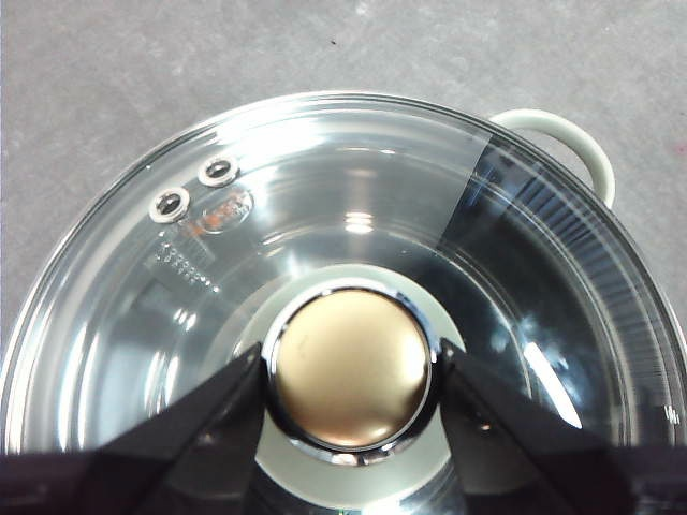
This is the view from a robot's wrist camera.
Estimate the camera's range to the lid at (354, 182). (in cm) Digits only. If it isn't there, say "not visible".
20.3
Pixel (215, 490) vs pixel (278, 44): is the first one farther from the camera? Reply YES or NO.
NO
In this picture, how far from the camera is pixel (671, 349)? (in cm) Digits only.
17.5
